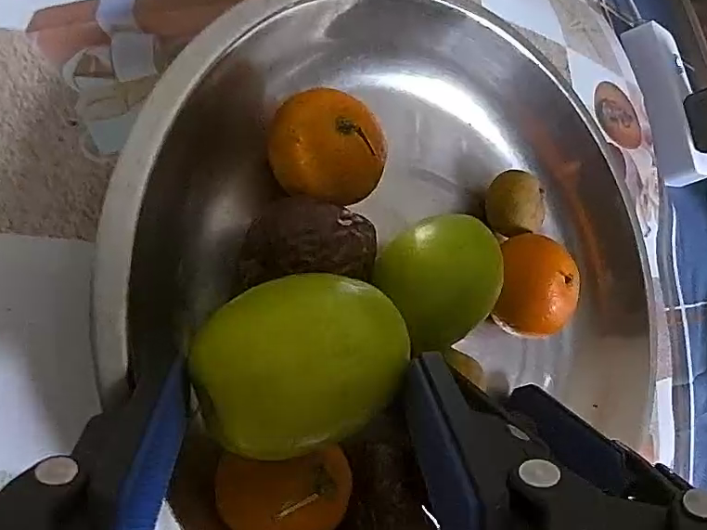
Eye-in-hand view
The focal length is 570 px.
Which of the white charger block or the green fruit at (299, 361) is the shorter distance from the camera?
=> the green fruit
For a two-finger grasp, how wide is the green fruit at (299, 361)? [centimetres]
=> 4.5 cm
